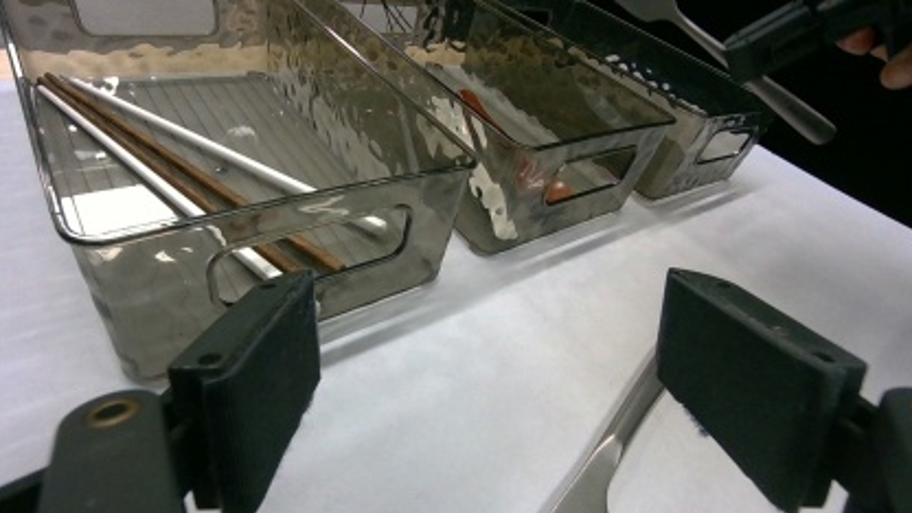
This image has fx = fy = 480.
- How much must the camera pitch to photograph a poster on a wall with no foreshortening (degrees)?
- Roughly 40°
